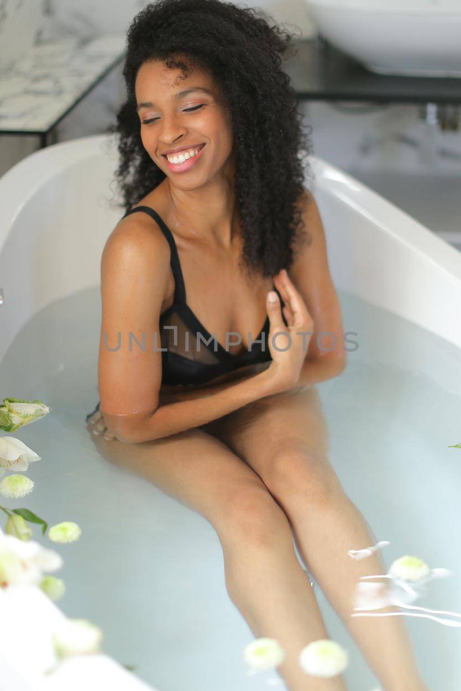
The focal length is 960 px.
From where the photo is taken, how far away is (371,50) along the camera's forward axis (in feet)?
8.36

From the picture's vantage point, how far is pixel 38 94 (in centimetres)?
251

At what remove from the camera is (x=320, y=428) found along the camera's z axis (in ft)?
5.17

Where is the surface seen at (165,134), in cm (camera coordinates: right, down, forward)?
(-10, -31, 141)

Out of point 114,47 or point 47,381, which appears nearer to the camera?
point 47,381

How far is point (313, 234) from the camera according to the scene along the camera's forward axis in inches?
66.1

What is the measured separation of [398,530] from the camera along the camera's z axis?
1.38m

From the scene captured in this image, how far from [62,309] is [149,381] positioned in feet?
2.15

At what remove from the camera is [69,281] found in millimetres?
2102

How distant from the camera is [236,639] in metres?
1.15

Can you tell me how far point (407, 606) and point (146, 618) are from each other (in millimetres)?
327

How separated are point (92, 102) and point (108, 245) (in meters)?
1.90

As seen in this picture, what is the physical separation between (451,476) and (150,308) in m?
0.55

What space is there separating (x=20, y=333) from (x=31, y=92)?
3.04ft

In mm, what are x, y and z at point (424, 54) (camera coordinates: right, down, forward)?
(510, -766, 2517)

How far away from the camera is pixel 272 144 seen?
155 centimetres

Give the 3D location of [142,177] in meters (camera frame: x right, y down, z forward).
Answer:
(-0.15, -0.29, 1.67)

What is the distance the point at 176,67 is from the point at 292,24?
69.4 inches

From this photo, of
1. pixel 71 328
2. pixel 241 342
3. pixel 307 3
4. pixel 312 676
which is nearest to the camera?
pixel 312 676

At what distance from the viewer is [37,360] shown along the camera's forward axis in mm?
1809

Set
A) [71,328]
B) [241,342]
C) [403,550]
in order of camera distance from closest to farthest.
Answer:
[403,550], [241,342], [71,328]

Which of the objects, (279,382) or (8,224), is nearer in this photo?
(279,382)

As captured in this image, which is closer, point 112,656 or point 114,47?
point 112,656
